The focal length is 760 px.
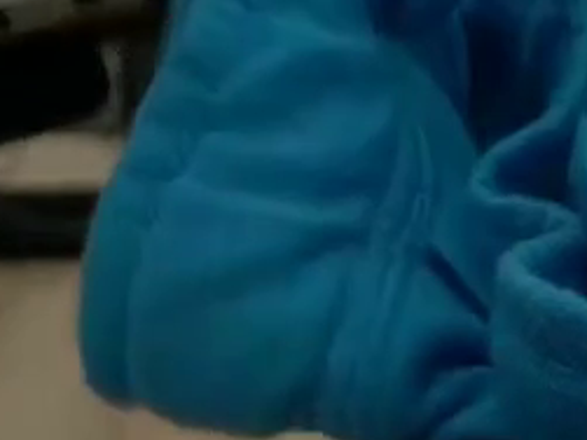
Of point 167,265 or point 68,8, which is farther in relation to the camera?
point 68,8

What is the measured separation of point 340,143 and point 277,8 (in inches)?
0.94

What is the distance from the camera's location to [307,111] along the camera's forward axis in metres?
0.12

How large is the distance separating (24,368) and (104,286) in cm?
44.4

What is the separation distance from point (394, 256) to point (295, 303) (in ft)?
0.05

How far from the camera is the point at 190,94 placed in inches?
4.79

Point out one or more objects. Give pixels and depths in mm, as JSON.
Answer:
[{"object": "blue garment", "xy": [578, 392], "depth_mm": 73}]

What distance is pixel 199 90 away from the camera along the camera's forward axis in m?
0.12

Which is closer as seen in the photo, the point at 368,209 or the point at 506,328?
the point at 506,328

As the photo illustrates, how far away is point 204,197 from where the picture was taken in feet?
0.38

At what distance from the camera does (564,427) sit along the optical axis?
75mm

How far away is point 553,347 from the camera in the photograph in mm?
74

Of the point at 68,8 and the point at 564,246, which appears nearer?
the point at 564,246

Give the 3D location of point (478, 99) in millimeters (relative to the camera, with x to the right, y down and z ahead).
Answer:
(29, -19, 120)

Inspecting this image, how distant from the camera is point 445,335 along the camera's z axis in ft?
0.32

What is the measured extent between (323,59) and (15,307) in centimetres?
50.3

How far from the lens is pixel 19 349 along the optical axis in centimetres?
54.6

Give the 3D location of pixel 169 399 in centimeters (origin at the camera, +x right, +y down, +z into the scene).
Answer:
(-1.7, 2.6, 11.6)
